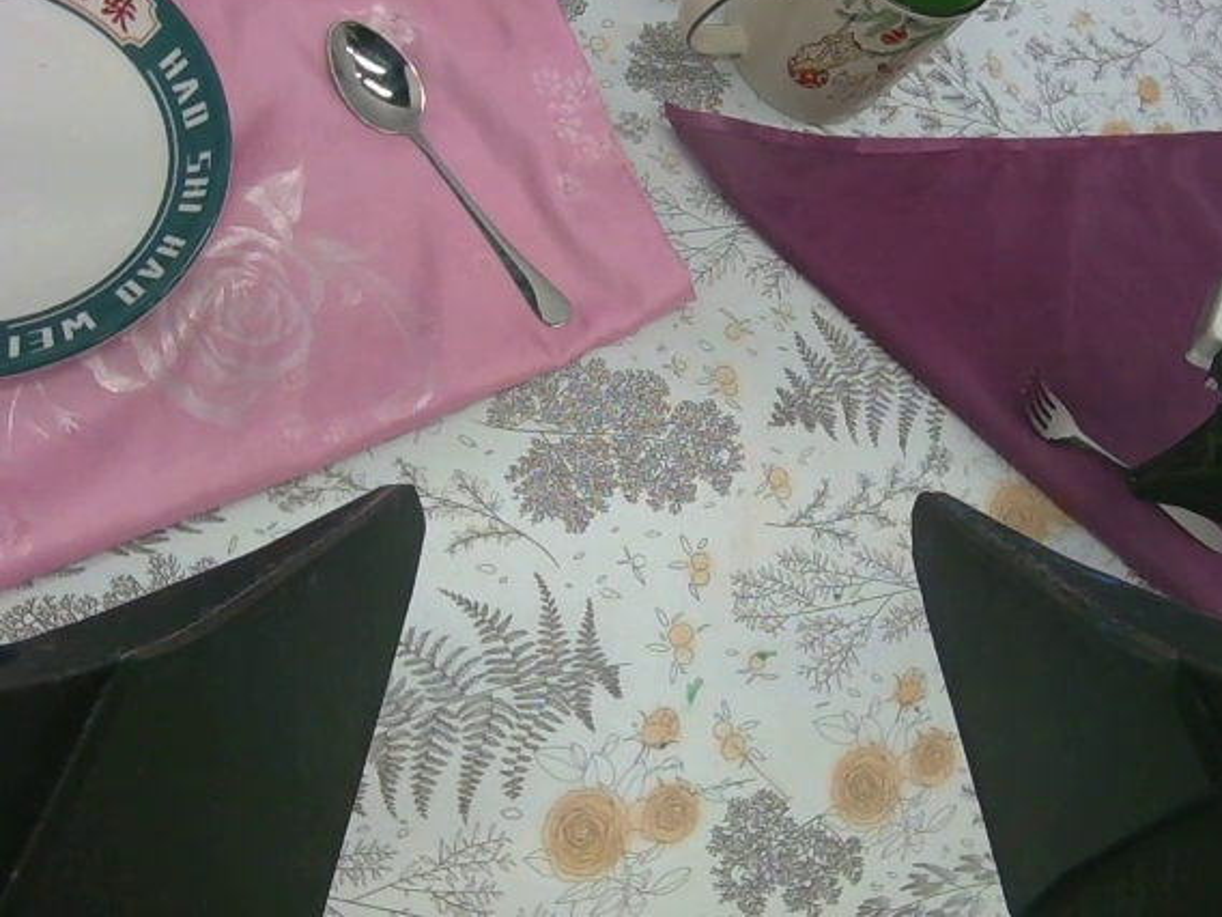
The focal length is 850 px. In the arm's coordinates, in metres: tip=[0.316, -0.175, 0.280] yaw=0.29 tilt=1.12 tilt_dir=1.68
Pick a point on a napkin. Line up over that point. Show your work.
Napkin: pixel (992, 259)
Going straight down, the gripper lands at: (472, 554)
Gap right in the picture ≈ 0.291 m
Gap up in the picture ≈ 0.178 m
Picture right, in the arm's axes = (cos(yaw), sin(yaw)) = (cos(0.29), sin(0.29)) = (0.958, 0.286)
Picture up, in the arm's axes = (-sin(yaw), cos(yaw)) = (-0.286, 0.958)
Move = gap right × picture right + gap up × picture up = 0.291 × (0.958, 0.286) + 0.178 × (-0.286, 0.958) = (0.228, 0.254) m
Target = tip + move = (0.316, -0.175) + (0.228, 0.254) = (0.544, 0.079) m
Length of the move = √(0.228² + 0.254²) = 0.341 m
Lined up already (within 0.02 m)? 0.341 ≥ 0.02, so no
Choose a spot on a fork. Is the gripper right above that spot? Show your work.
Fork: pixel (1048, 416)
Going straight down, the gripper lands at: (472, 554)
Gap right in the picture ≈ 0.324 m
Gap up in the picture ≈ 0.086 m
Picture right, in the arm's axes = (cos(yaw), sin(yaw)) = (cos(0.29), sin(0.29)) = (0.958, 0.286)
Picture up, in the arm's axes = (-sin(yaw), cos(yaw)) = (-0.286, 0.958)
Move = gap right × picture right + gap up × picture up = 0.324 × (0.958, 0.286) + 0.086 × (-0.286, 0.958) = (0.286, 0.175) m
Target = tip + move = (0.316, -0.175) + (0.286, 0.175) = (0.602, 0.000) m
Length of the move = √(0.286² + 0.175²) = 0.335 m
Lined up (within 0.02 m)? 0.335 ≥ 0.02, so no
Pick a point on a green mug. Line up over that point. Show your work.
Green mug: pixel (805, 35)
Going straight down, the gripper lands at: (472, 554)
Gap right in the picture ≈ 0.135 m
Gap up in the picture ≈ 0.251 m
Picture right, in the arm's axes = (cos(yaw), sin(yaw)) = (cos(0.29), sin(0.29)) = (0.958, 0.286)
Picture up, in the arm's axes = (-sin(yaw), cos(yaw)) = (-0.286, 0.958)
Move = gap right × picture right + gap up × picture up = 0.135 × (0.958, 0.286) + 0.251 × (-0.286, 0.958) = (0.058, 0.279) m
Target = tip + move = (0.316, -0.175) + (0.058, 0.279) = (0.374, 0.104) m
Length of the move = √(0.058² + 0.279²) = 0.285 m
Lined up already (within 0.02 m)? 0.285 ≥ 0.02, so no
